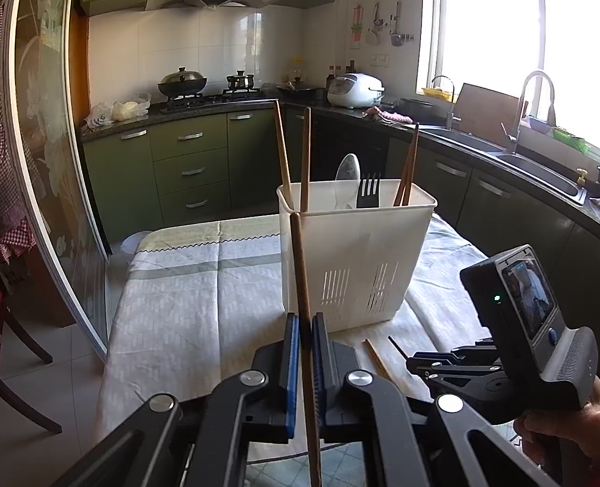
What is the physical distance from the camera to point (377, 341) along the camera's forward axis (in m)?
0.307

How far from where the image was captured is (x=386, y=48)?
1.516m

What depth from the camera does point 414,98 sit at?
1505mm

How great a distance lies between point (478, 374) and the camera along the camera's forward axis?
0.529 ft

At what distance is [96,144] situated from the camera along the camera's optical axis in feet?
3.973

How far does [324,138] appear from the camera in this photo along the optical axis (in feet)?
4.853

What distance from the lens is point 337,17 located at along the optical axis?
1.685 m

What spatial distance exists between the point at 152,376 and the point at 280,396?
250 millimetres

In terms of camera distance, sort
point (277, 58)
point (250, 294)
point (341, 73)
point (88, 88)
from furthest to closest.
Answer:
point (277, 58) → point (341, 73) → point (88, 88) → point (250, 294)

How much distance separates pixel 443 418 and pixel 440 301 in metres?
0.341

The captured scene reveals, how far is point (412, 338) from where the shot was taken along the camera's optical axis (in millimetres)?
309

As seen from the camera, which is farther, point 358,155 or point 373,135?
point 358,155

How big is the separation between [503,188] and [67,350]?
1.879 metres

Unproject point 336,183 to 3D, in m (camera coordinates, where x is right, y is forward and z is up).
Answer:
(0.035, 0.278, 0.059)

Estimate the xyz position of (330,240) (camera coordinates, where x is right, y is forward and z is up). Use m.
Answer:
(0.025, 0.237, 0.002)

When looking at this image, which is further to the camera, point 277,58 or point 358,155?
point 277,58

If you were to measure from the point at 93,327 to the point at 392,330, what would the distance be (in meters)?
1.018

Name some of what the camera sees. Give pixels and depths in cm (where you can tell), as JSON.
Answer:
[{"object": "white basket", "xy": [353, 264], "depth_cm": 25.9}, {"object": "dark brown chopstick", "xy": [301, 273]}, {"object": "white spoon", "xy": [348, 170], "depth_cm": 27.5}, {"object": "black fork", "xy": [370, 189], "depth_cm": 28.7}, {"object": "worktop", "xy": [193, 282], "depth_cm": 38.0}]
